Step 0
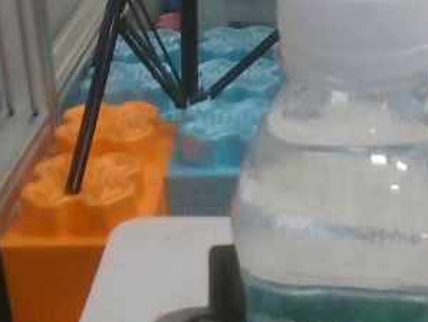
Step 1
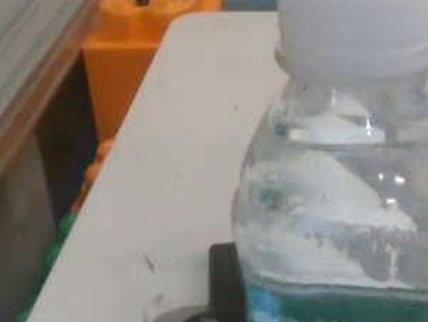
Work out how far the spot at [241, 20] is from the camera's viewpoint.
about 33.1 inches

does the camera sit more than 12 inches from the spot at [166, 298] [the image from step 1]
yes

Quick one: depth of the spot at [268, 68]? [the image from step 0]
about 45.5 inches

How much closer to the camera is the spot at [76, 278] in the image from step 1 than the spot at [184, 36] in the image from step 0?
19.1 inches

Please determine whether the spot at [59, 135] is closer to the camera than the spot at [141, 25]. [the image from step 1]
no

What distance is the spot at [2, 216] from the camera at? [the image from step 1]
about 40.1 inches

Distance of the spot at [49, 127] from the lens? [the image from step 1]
about 45.7 inches

